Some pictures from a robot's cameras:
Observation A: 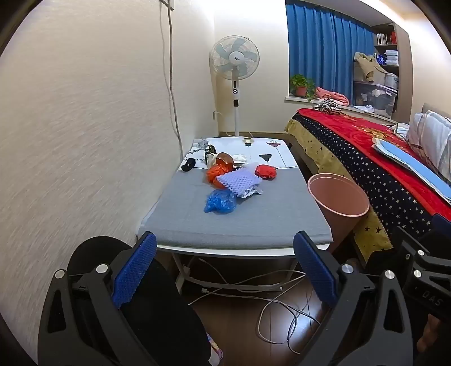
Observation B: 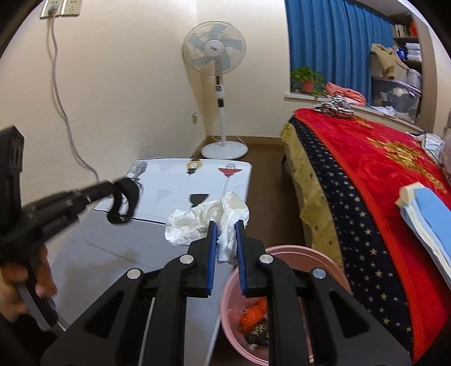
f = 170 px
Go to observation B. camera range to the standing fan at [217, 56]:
95.9 cm
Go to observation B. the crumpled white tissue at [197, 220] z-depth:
15.2 cm
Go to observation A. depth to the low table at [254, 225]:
40.4 cm
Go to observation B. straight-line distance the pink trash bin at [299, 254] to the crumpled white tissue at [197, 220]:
27.3 cm
